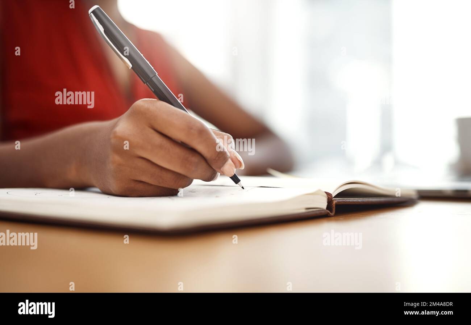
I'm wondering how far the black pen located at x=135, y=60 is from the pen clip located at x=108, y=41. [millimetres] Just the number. 20
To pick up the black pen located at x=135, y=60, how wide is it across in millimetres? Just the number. 11
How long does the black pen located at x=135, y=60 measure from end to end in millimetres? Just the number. 138
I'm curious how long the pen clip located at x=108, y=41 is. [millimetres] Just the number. 40
